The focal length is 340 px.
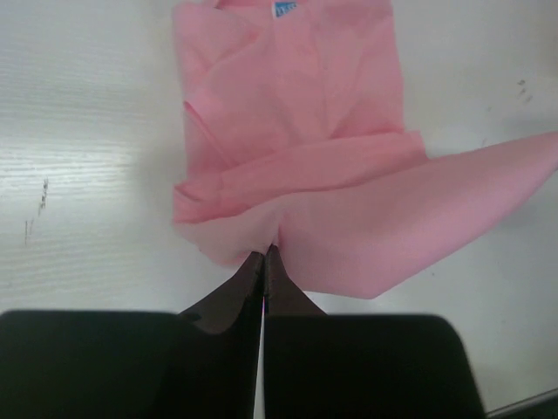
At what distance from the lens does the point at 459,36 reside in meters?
0.36

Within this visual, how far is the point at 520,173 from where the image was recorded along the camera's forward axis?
0.20 m

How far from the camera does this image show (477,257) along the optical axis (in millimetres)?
398

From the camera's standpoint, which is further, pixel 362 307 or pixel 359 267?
pixel 362 307

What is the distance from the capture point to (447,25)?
13.79 inches

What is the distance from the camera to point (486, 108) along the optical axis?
0.38 metres

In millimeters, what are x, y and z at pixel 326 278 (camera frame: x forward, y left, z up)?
(184, -26, -36)

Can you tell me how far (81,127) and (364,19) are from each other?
256 mm

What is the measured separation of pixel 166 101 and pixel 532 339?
526 millimetres

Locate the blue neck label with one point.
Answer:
[283,10]

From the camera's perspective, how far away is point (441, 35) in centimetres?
34.9

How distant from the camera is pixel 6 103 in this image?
22.9 centimetres

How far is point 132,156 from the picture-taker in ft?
0.85

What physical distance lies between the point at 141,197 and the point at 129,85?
0.275 feet

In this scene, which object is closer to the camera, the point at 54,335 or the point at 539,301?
the point at 54,335

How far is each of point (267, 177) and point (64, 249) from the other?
160 mm

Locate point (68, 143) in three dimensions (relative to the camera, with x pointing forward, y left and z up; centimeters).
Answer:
(24.4, 15.1, 5.0)

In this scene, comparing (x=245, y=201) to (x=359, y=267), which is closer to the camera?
(x=359, y=267)
